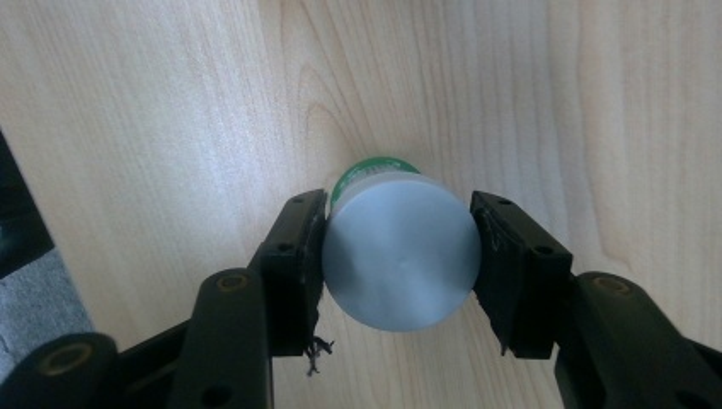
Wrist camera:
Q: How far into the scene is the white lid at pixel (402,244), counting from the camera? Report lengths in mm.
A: 87 mm from the camera.
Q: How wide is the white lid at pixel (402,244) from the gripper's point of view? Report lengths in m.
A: I'd say 0.038 m.
